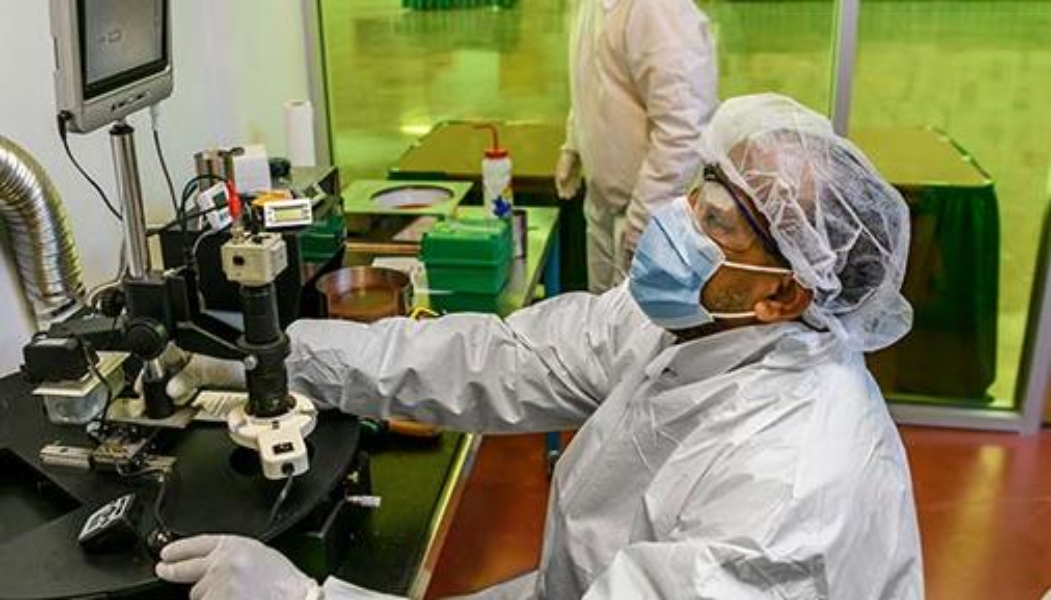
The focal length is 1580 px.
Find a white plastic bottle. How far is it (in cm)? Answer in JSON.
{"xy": [497, 177], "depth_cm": 306.6}
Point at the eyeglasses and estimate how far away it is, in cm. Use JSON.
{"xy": [730, 214], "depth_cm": 185.1}
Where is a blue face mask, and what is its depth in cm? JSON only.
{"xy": [680, 268], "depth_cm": 186.0}
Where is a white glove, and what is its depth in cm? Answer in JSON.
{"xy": [204, 376], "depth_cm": 191.4}
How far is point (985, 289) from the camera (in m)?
3.601
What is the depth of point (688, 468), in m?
1.761
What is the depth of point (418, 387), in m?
2.063
